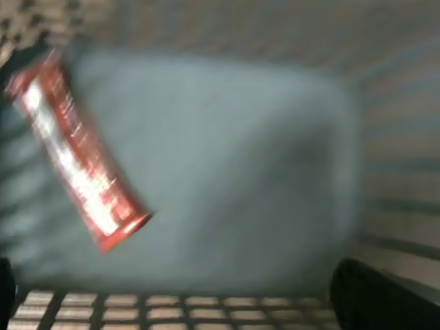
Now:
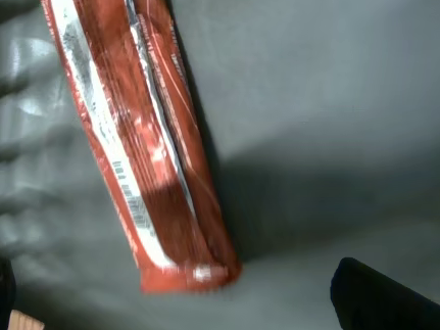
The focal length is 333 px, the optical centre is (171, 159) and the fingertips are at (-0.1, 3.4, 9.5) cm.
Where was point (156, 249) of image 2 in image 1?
[106, 224]
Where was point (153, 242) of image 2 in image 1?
[104, 219]
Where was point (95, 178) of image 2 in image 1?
[68, 203]
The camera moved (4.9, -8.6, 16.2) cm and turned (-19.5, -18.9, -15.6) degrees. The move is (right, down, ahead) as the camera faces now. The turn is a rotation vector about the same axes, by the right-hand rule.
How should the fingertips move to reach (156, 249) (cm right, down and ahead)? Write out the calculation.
Match in image 1: (106, 224)
Lens distortion: small
With the camera's turn undone = (106, 224) rotated by (19.5, 18.9, 15.6) degrees = (217, 105)
Shift in y = 105 - 249 = -144 px
Pixels from centre = 105 - 159 = -54 px
Depth = (focal length * move down - pixels from centre * move ahead) / shift = (333 * (-8.6) - (-54) * 16.2) / (-144) = (-2863.8 - (-874.8)) / (-144) = -1989 / (-144) = 13.8 cm
Right of the camera = (x - centre x) * depth / focal length = (156 - 171) * 13.8 / 333 = -0.6 cm
Down from the camera = (y - centre y) * depth / focal length = (249 - 159) * 13.8 / 333 = 3.7 cm
Offset = (right, down, depth) - fingertips = (-0.6, 3.7, 13.8) - (-0.1, 3.4, 9.5) = (-0.5, 0.3, 4.3) cm
Would the fingertips close on that exact spot? no
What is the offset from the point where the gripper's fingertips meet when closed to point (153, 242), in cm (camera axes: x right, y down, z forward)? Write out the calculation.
Match in image 1: (104, 219)
Lens distortion: small
With the camera's turn undone = (104, 219) rotated by (19.5, 18.9, 15.6) degrees = (217, 100)
Shift in y = 100 - 242 = -142 px
Pixels from centre = 100 - 159 = -59 px
Depth = (focal length * move down - pixels from centre * move ahead) / shift = (333 * (-8.6) - (-59) * 16.2) / (-142) = (-2863.8 - (-955.8)) / (-142) = -1908 / (-142) = 13.4 cm
Right of the camera = (x - centre x) * depth / focal length = (153 - 171) * 13.4 / 333 = -0.7 cm
Down from the camera = (y - centre y) * depth / focal length = (242 - 159) * 13.4 / 333 = 3.3 cm
Offset = (right, down, depth) - fingertips = (-0.7, 3.3, 13.4) - (-0.1, 3.4, 9.5) = (-0.6, -0.1, 3.9) cm
Would the fingertips close on that exact spot? no
